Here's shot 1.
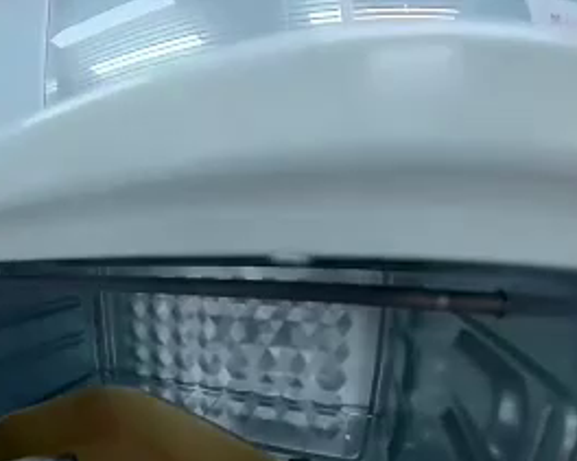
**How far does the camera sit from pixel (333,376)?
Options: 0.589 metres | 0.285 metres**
0.285 metres

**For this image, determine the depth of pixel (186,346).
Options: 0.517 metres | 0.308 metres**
0.308 metres

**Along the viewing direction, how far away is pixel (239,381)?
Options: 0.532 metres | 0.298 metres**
0.298 metres

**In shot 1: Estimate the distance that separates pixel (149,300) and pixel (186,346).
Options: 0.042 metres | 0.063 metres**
0.063 metres

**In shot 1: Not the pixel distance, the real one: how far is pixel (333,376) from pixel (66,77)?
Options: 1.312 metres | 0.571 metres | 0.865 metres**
1.312 metres

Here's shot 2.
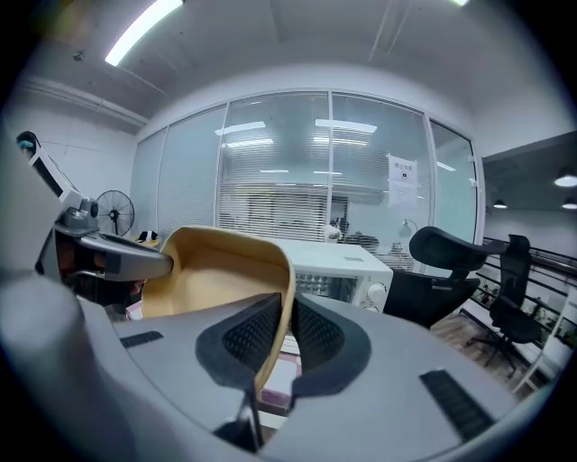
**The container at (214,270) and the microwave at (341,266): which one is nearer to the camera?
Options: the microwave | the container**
the container

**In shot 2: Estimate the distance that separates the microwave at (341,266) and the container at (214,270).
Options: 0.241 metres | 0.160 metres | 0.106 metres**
0.241 metres

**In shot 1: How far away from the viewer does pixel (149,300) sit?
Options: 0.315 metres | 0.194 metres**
0.315 metres

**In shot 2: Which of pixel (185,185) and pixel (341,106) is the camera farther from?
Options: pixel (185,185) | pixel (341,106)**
pixel (185,185)

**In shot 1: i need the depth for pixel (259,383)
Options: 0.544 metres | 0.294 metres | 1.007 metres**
0.294 metres

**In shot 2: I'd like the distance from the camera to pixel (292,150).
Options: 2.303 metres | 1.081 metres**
1.081 metres

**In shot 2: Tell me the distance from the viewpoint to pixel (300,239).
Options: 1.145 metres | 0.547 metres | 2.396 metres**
1.145 metres

